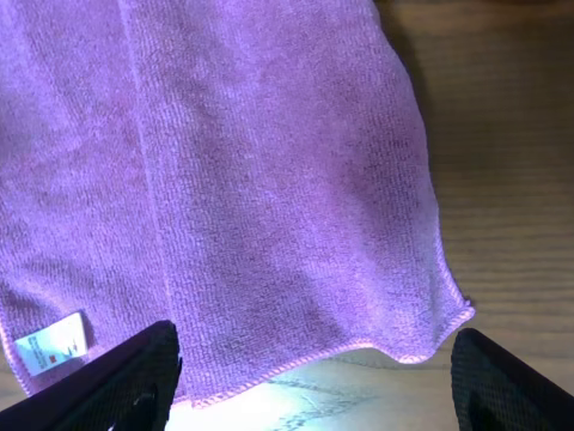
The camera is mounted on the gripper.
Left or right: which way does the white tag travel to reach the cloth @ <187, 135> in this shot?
right
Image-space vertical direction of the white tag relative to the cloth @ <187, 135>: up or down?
down
